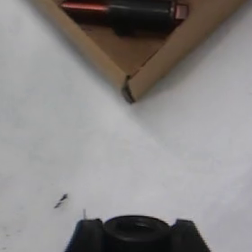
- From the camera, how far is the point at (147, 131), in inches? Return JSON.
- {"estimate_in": 10.3}
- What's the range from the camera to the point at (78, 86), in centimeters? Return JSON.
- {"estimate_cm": 26.8}
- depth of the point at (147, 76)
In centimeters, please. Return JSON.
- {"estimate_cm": 24.0}
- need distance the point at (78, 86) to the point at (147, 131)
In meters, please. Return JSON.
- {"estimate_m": 0.051}
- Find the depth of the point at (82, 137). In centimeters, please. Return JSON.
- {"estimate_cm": 26.3}
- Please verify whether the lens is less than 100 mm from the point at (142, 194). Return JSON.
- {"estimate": false}
